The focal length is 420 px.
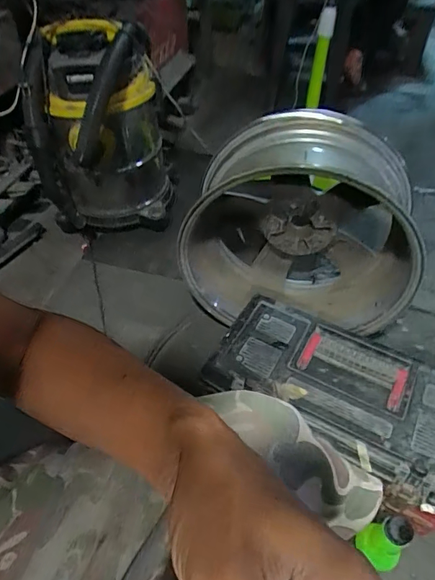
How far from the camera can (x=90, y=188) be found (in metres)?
1.120

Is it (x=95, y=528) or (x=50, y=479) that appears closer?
(x=95, y=528)

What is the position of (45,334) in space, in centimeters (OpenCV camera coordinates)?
(-14.0, 3.6, 33.8)

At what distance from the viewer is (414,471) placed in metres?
0.546

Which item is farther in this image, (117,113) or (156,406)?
(117,113)

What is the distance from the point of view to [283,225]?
867 mm

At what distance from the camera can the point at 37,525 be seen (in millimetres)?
288

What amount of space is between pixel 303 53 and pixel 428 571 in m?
2.346

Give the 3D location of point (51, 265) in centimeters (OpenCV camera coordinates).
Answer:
(-54.7, -8.2, 137.4)

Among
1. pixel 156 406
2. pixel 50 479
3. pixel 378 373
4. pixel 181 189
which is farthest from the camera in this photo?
pixel 181 189

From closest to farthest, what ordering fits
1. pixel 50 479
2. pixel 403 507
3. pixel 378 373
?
pixel 50 479, pixel 403 507, pixel 378 373

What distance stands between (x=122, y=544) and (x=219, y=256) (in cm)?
74.7

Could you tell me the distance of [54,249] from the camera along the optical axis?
4.432 feet

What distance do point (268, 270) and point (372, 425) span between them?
20.29 inches

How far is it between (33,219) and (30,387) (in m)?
1.123

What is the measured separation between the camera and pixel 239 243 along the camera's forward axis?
114.9 cm

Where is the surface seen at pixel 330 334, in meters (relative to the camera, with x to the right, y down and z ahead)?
(0.190, 0.075, 0.699)

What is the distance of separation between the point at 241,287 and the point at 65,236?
2.194ft

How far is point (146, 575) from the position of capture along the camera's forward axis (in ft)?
0.789

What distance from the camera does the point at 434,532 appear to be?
2.199 feet

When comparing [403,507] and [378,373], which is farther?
[378,373]

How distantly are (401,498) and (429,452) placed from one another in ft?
0.266

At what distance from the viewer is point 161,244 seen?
1.163 meters
